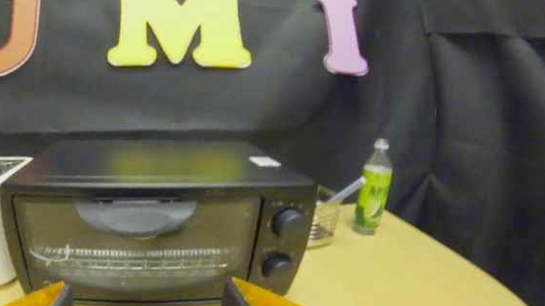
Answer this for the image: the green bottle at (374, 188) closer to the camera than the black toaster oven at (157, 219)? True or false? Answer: False
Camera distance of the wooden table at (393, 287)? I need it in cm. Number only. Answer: 43.4
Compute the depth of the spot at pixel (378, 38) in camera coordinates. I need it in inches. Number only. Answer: 37.3
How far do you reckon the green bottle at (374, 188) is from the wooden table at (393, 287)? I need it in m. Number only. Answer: 0.226
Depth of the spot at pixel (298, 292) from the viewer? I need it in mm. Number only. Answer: 404
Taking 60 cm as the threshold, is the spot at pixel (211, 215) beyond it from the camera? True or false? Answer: False
